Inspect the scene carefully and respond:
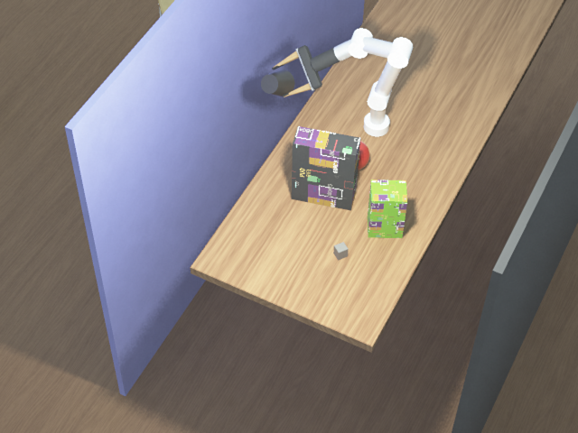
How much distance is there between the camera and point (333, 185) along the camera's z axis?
2942 millimetres

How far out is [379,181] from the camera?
2.872m

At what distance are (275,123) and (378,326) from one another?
1.351 metres

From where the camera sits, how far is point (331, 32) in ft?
13.649

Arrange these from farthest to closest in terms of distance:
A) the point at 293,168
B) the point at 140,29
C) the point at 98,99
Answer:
the point at 140,29
the point at 293,168
the point at 98,99

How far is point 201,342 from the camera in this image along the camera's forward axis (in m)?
3.766

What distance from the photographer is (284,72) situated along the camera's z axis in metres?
3.167

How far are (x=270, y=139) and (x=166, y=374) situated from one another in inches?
34.98

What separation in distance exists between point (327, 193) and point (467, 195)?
1.310 meters

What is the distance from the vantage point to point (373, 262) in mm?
2901

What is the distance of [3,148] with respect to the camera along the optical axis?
4.281 metres

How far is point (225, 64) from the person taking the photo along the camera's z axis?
336.5cm

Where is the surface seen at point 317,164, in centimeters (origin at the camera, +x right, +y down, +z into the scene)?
(7.1, -13.0, 289.5)

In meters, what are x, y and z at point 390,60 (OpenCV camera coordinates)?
(0.258, -0.396, 2.940)

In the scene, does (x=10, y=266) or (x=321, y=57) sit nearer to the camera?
(x=321, y=57)

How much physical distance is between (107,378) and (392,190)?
1.308 m

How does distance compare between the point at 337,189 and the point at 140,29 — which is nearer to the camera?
the point at 337,189
